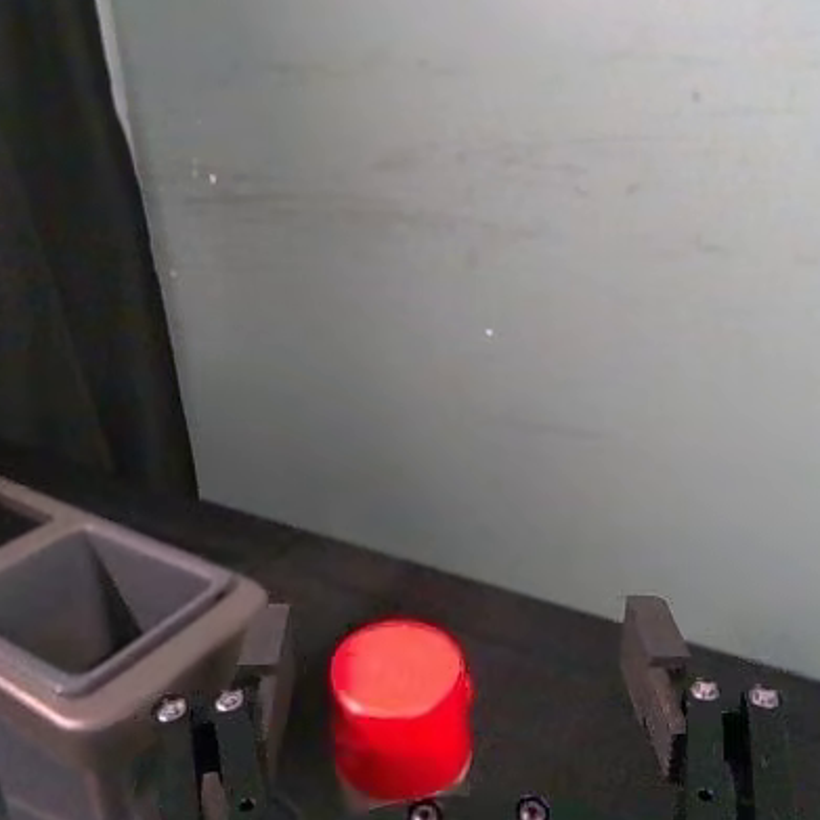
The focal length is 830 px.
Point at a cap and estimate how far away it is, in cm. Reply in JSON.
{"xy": [399, 709], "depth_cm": 16.0}
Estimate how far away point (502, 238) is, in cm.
73.6
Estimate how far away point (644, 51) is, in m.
0.625
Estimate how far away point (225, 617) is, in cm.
20.5
